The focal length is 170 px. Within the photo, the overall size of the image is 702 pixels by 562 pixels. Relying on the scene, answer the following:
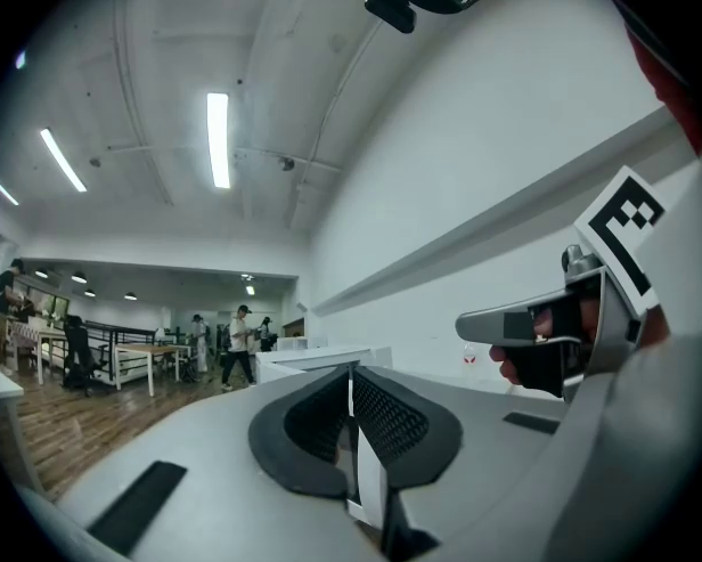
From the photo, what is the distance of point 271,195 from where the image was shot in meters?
2.435

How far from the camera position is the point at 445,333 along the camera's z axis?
892 mm

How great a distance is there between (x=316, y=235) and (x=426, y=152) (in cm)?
224.7

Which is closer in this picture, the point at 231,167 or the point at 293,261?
the point at 231,167

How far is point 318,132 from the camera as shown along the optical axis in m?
1.420

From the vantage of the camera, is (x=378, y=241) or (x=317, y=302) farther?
(x=317, y=302)

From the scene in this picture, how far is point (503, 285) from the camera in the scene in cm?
63.6

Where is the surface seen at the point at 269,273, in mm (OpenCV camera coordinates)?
(-1407, -139, 2802)

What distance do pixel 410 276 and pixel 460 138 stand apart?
895mm

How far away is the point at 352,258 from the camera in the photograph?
1624mm

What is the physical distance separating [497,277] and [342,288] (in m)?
1.355

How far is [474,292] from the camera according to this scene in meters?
0.762

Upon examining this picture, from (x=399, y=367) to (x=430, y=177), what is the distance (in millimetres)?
1292

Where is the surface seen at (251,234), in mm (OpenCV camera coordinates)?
(-1794, -846, 2790)

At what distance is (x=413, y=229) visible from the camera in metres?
0.965

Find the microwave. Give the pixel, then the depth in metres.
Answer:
(327, 359), 0.499 metres

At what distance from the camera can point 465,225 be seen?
70.0 centimetres

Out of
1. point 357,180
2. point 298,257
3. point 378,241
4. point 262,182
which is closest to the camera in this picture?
point 378,241
